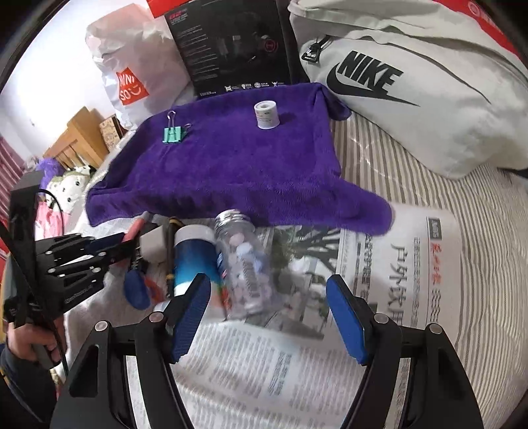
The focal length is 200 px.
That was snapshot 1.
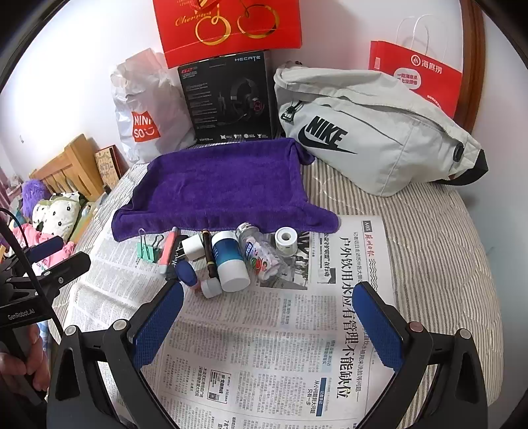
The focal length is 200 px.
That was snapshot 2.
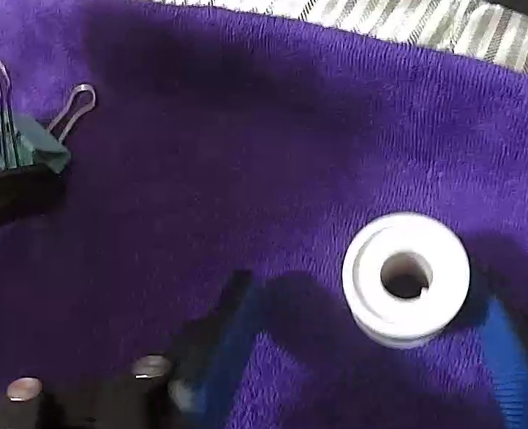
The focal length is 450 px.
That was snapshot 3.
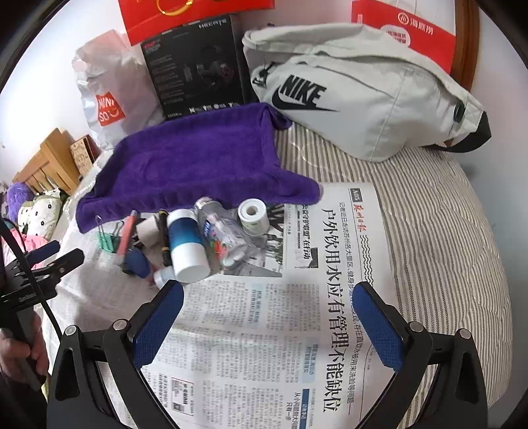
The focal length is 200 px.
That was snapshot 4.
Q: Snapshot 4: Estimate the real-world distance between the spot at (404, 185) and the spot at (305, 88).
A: That's roughly 20.9 centimeters.
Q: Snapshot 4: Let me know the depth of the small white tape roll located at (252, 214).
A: It's 21.4 centimeters away.
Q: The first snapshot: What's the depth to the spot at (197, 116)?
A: I'd say 30.0 centimeters.
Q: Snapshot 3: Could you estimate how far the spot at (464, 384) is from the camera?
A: Around 10.8 centimeters.
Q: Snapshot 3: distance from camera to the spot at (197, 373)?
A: The camera is 8.1 centimeters from the spot at (197, 373).
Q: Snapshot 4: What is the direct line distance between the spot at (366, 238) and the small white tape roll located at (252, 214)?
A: My estimate is 12.5 centimeters.
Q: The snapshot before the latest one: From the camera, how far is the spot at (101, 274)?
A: That's 15.2 centimeters.
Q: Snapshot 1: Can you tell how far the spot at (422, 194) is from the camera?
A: Roughly 16.3 centimeters.
